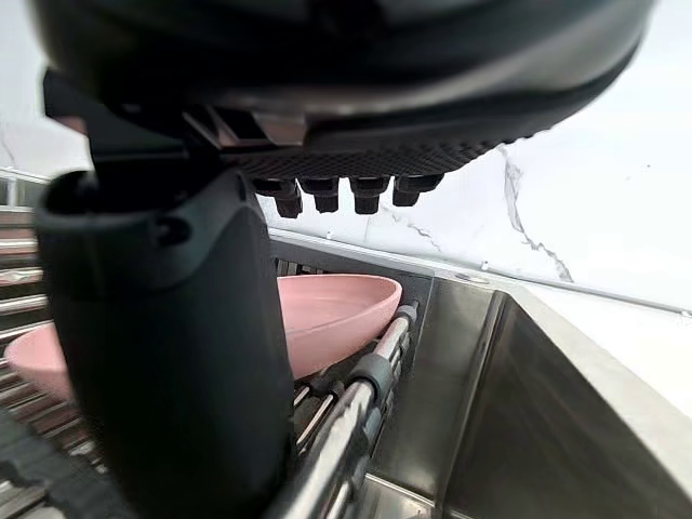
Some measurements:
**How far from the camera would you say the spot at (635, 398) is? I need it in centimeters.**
The depth is 7.4 centimeters.

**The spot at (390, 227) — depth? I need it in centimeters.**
42.1 centimeters.

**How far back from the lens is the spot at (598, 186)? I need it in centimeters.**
Maybe 34.8 centimeters.

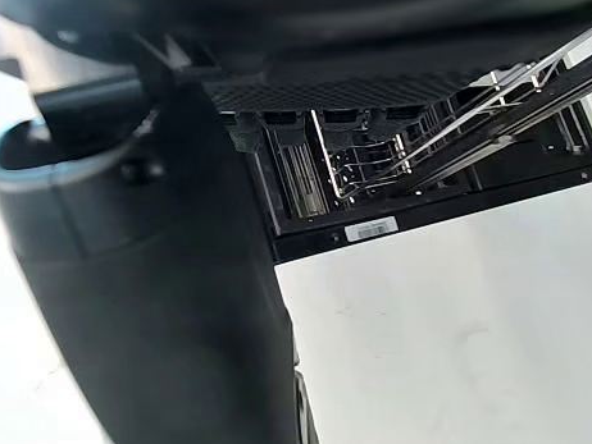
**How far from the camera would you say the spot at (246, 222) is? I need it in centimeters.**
The depth is 6.2 centimeters.

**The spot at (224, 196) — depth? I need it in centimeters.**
5.7 centimeters.

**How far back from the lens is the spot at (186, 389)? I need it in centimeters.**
Maybe 5.6 centimeters.

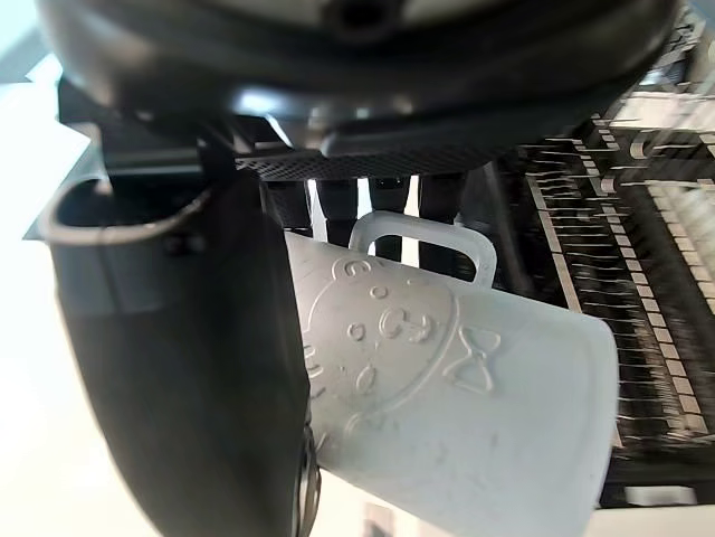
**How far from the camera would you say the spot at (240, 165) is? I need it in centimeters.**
The depth is 6.9 centimeters.

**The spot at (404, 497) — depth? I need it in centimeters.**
7.2 centimeters.

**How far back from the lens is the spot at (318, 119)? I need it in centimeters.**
Maybe 5.1 centimeters.

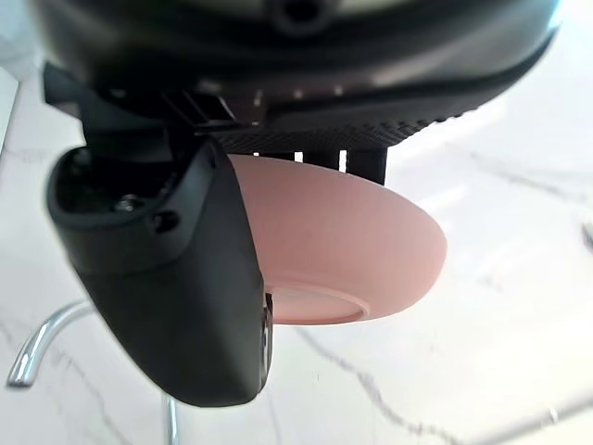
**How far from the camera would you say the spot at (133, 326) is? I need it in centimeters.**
The depth is 5.8 centimeters.

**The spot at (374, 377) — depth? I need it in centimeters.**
42.5 centimeters.

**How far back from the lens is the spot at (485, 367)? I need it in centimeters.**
Maybe 39.7 centimeters.

